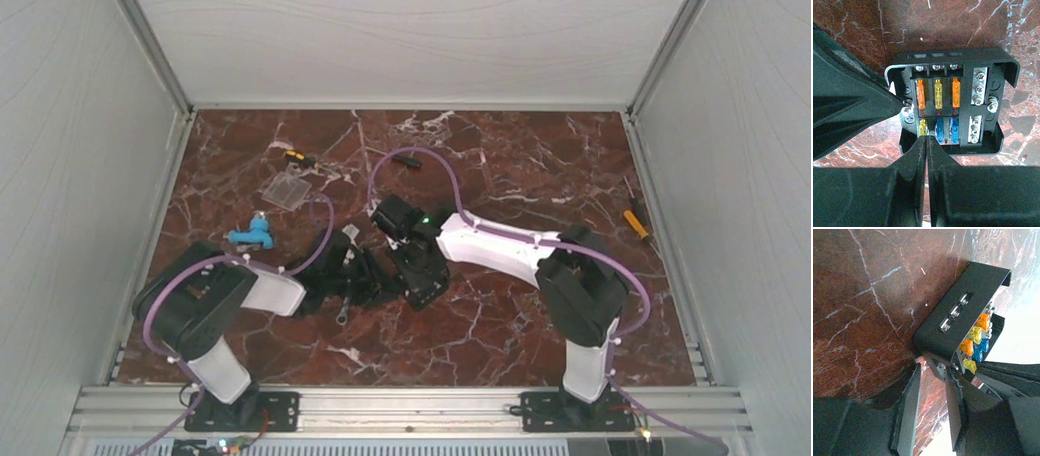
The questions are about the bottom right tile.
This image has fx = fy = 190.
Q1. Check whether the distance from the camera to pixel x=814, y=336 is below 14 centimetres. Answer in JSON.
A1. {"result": true}

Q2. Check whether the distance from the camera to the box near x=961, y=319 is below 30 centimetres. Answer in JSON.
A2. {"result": true}

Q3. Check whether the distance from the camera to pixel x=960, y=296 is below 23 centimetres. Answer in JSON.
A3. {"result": true}

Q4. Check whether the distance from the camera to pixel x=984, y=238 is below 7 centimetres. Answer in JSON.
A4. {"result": false}

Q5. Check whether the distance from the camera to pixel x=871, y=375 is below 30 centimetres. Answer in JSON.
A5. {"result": true}

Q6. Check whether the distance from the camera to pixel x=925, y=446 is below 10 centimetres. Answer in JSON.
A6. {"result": false}

